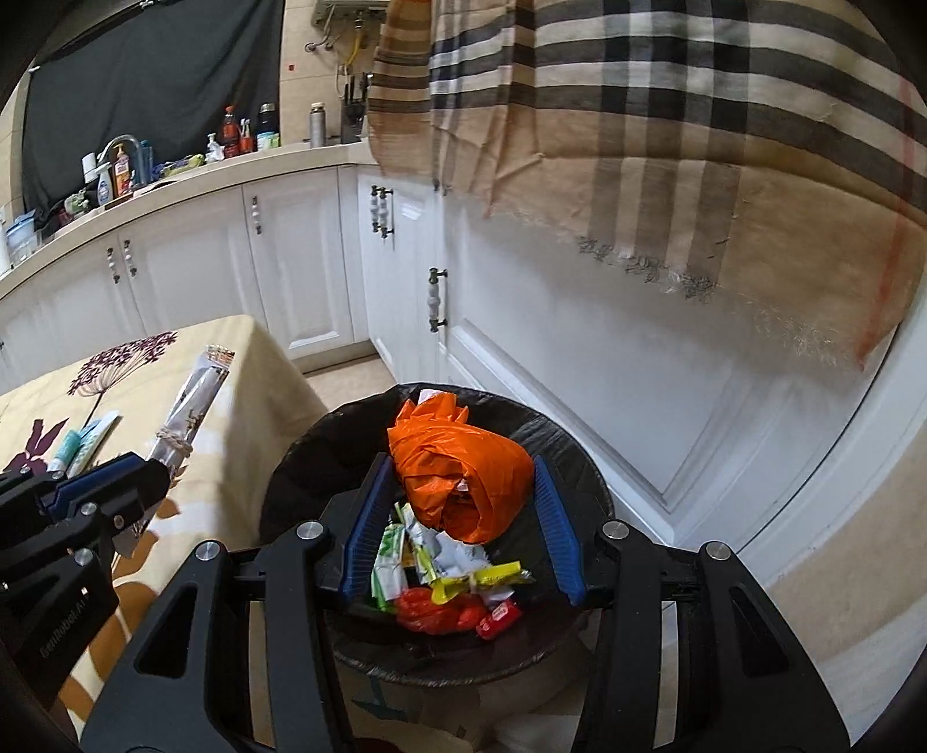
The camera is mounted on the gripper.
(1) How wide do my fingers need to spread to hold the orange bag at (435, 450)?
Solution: 1.4in.
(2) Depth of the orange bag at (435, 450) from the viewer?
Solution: 4.1in.
